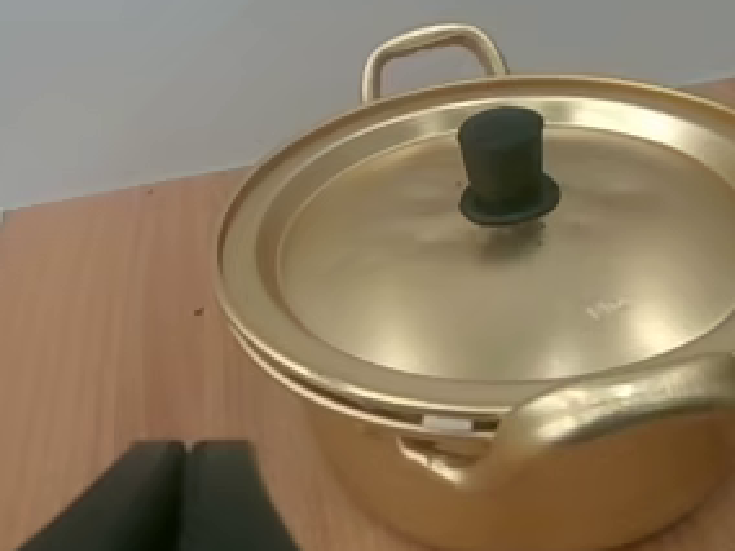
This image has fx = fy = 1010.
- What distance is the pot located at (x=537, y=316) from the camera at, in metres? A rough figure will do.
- Estimated at 0.25 metres.
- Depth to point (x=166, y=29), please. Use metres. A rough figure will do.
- Around 0.45 metres.
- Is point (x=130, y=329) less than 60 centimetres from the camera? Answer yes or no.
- yes
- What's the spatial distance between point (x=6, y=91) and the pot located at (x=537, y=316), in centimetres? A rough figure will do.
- Around 31 centimetres, point to point.
